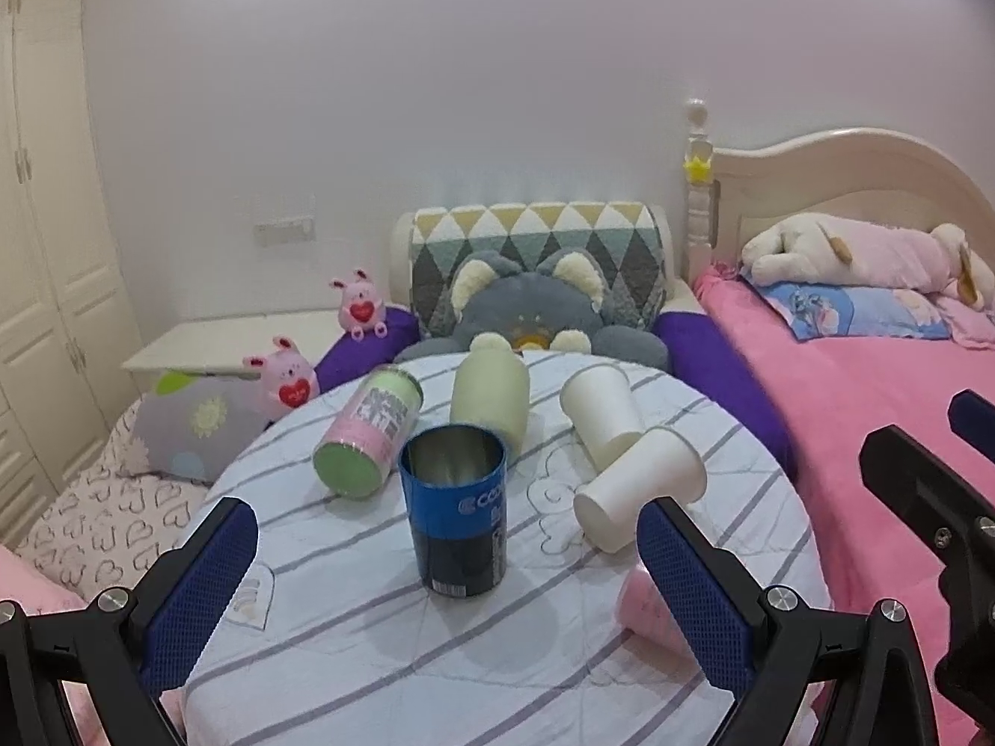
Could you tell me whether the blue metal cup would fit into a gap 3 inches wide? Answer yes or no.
Yes.
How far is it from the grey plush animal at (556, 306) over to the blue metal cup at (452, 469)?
30.0 inches.
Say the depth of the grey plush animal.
38.9 inches.
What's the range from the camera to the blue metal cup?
11.6 inches.
